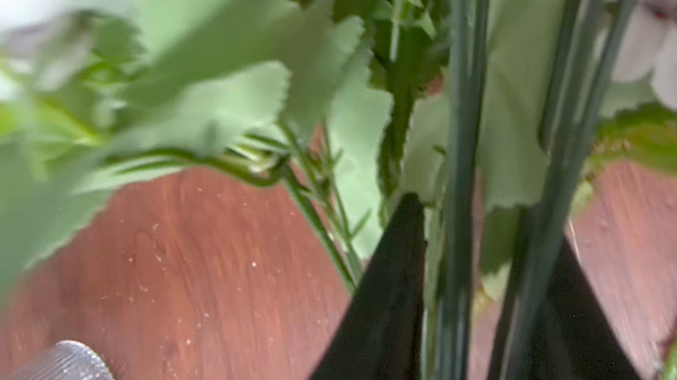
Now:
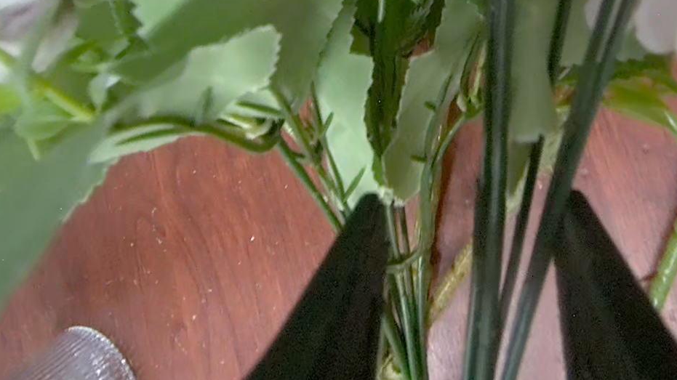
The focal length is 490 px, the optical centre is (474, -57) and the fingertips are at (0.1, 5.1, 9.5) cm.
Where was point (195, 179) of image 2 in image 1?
[200, 198]
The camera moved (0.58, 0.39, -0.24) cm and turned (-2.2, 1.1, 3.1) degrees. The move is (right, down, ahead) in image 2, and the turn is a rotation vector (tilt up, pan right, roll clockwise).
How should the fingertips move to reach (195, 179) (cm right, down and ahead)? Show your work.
Match in image 1: (200, 198)
Lens distortion: small, but non-square pixels can throw off triangulation
Depth by eye: about 22.8 cm
Right of the camera: about -12.9 cm
Down from the camera: about 10.3 cm
Offset = (right, down, depth) - fingertips = (-12.9, 10.3, 22.8) - (0.1, 5.1, 9.5) = (-13.0, 5.2, 13.3) cm
If I closed now, would that point be between the fingertips? no
